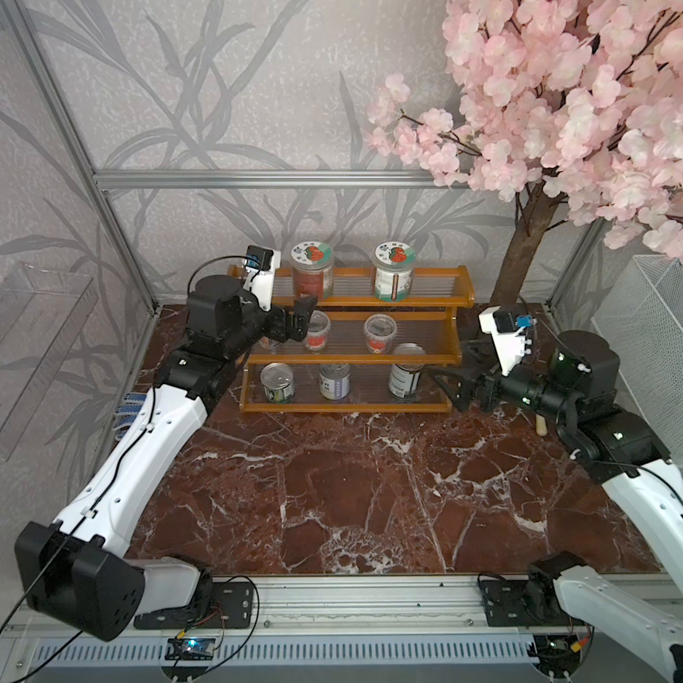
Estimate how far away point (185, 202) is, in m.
1.029
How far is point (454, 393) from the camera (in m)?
0.619
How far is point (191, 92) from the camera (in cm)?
84.2
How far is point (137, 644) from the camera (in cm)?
71.5
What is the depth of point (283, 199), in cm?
102.9
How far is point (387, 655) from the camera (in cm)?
70.6
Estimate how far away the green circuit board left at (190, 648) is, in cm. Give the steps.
Edges: (167, 648), (213, 648)
Actual size ≈ 7.8 cm
Apparent size = 213 - 167 = 46 px
Focal length ≈ 420 px
Depth = focal length · actual size / apparent size = 420 · 7.8 / 46 = 71.2 cm
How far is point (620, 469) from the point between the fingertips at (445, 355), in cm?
27.7
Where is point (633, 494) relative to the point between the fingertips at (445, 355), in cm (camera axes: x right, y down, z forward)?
14.5, 14.0, -21.8
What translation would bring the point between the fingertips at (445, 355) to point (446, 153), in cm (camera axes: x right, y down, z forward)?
-1.3, -29.5, -5.7
